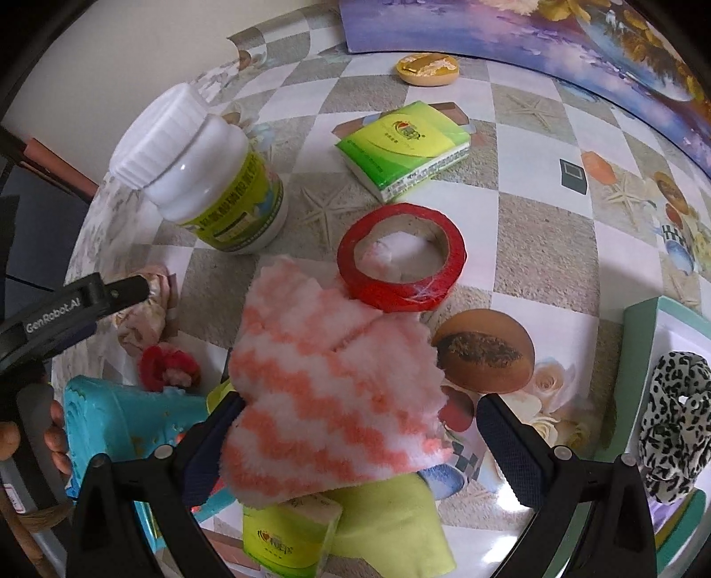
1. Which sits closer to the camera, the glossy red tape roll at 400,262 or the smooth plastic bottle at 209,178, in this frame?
smooth plastic bottle
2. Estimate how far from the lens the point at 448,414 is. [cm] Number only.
11.6
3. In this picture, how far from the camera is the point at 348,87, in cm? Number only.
17.2
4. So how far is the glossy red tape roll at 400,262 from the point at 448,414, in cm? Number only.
7.7
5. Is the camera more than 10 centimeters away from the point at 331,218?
yes
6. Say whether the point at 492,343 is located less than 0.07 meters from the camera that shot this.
no
